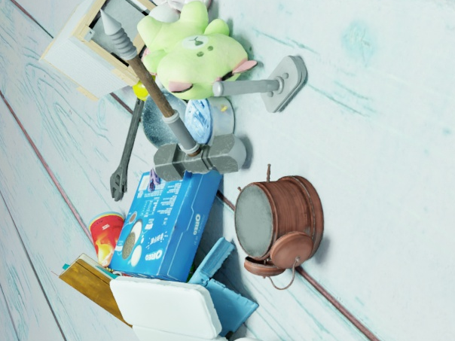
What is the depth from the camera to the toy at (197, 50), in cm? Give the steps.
Edge pixels: (150, 14), (213, 94)
Actual size across the line of sight ≈ 15.9 cm
Size in the image = sqrt((213 - 150)^2 + (94 - 14)^2) = 102 px
Focal length ≈ 690 px
Depth = focal length * actual size / size in the image = 690 * 15.9 / 102 = 107.6 cm
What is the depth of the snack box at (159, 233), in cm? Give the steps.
Edge pixels: (110, 268), (221, 175)
Actual size across the line of sight ≈ 25.1 cm
Size in the image = sqrt((221 - 110)^2 + (268 - 175)^2) = 145 px
Depth = focal length * actual size / size in the image = 690 * 25.1 / 145 = 119.4 cm
